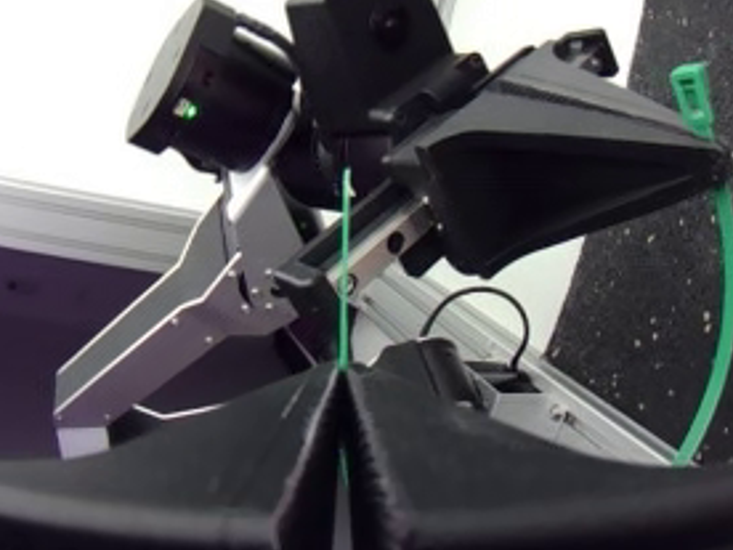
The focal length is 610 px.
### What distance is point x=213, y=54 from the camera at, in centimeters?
21.2 centimeters.

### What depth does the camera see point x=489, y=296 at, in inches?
24.7 inches.

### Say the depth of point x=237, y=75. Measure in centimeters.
22.0 centimeters.

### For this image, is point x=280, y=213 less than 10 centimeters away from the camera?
No.

